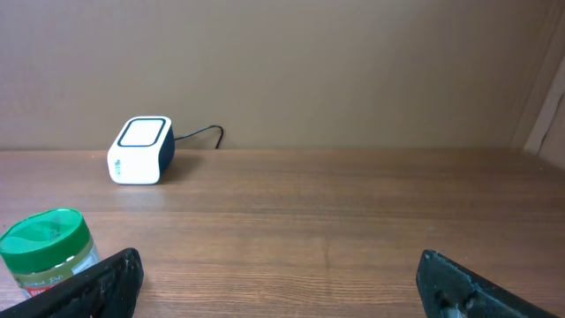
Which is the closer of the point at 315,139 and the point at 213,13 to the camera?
the point at 213,13

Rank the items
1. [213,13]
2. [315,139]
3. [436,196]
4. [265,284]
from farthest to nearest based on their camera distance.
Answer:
1. [315,139]
2. [213,13]
3. [436,196]
4. [265,284]

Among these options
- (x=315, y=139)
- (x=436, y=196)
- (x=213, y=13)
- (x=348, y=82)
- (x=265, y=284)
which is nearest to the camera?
(x=265, y=284)

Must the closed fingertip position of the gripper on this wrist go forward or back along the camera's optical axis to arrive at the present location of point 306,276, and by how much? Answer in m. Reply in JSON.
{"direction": "forward", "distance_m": 0.227}

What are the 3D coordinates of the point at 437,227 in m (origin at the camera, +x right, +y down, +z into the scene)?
(0.221, 0.097, 0.399)

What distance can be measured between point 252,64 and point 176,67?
6.09 inches

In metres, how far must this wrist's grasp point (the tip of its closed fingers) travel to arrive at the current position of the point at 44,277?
0.274

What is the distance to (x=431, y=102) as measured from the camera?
0.604 m

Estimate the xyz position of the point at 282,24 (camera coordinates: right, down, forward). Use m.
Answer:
(0.004, -0.254, 0.542)

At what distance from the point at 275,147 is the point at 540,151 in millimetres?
573

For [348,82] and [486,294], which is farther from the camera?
[348,82]

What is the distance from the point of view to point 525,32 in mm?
544

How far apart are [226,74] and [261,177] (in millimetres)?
226

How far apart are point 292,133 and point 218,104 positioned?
0.172 meters

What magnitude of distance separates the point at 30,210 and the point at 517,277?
0.668 m

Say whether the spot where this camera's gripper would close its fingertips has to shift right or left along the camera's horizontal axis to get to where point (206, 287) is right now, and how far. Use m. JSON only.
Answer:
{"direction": "left", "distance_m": 0.080}

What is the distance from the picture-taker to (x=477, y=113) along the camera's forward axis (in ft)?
2.012

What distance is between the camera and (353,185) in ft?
1.642

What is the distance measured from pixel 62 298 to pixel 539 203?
1.980 ft

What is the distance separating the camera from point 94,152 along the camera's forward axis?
2.072 ft

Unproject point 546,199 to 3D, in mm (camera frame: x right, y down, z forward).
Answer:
(433, 66, 460)

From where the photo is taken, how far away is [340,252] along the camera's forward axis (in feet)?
1.171

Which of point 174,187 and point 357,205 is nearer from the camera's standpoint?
point 357,205

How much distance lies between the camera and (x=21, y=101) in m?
0.610

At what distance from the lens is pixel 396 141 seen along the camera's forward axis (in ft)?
2.110

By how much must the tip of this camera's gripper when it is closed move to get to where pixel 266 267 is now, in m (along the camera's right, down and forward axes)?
(-0.016, 0.093, 0.240)

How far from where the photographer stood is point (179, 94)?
603mm
